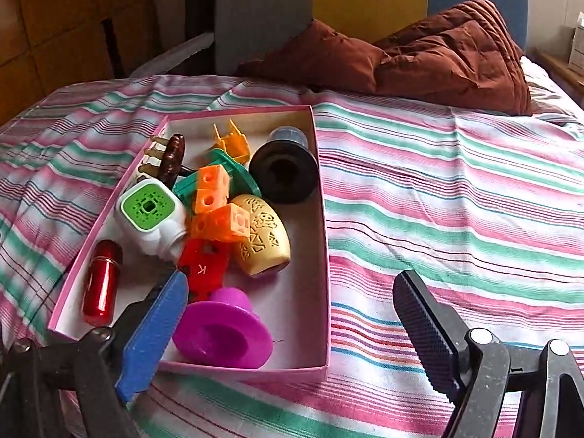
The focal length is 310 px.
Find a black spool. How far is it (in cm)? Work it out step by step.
Location: (285, 164)
Opposite edges: (268, 138), (304, 200)
Apparent span = sqrt((304 - 268)**2 + (200 - 138)**2) = 72 px
Actual span ~ 6.1 cm
Depth = focal length * actual span / apparent span = 310 * 6.1 / 72 = 26.3 cm
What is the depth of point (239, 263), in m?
0.20
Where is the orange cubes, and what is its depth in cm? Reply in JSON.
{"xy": [218, 203], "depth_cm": 21.1}
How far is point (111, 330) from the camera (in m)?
0.07
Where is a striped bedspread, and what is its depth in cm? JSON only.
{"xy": [490, 189], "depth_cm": 28.3}
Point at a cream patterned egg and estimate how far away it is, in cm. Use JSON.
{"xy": [265, 236], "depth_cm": 20.6}
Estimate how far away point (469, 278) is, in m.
0.20
